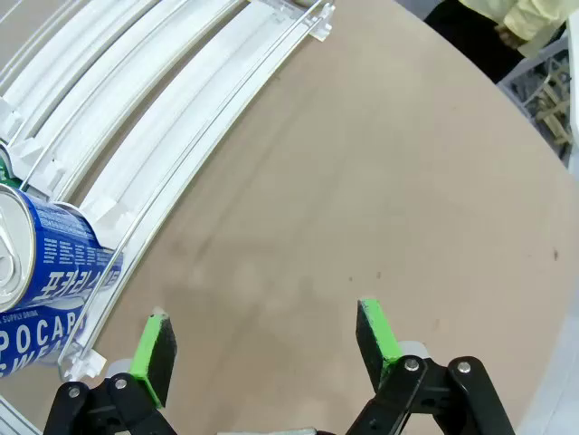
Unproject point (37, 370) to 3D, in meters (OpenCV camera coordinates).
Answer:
(-0.212, 0.121, 0.197)

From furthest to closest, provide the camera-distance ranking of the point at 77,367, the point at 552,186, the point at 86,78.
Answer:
the point at 552,186
the point at 86,78
the point at 77,367

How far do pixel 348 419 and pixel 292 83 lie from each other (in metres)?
0.303

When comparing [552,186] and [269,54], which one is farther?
[552,186]

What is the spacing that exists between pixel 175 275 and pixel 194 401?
102 millimetres

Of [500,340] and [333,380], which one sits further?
[500,340]

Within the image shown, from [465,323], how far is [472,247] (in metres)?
0.077

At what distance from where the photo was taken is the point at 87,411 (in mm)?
75

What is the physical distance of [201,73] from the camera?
253 millimetres

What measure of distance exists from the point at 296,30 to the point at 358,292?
249mm

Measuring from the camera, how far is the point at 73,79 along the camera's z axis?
0.226 meters

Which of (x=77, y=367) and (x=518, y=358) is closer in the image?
(x=77, y=367)

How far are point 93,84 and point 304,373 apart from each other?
30.3 cm

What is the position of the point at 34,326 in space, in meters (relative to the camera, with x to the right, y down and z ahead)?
(-0.129, 0.051, 0.125)

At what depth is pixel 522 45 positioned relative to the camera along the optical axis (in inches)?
25.52

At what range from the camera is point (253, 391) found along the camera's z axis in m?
0.237

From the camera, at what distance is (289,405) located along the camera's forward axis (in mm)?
242

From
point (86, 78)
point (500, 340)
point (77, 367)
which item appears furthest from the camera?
point (500, 340)

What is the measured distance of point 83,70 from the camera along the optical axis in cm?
22.9

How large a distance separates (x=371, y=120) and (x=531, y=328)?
31.8 centimetres

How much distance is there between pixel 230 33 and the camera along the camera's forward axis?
0.867 feet

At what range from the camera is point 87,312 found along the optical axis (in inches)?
7.90

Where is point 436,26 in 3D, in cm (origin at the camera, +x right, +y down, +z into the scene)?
(47.9, -64.8, 85.4)
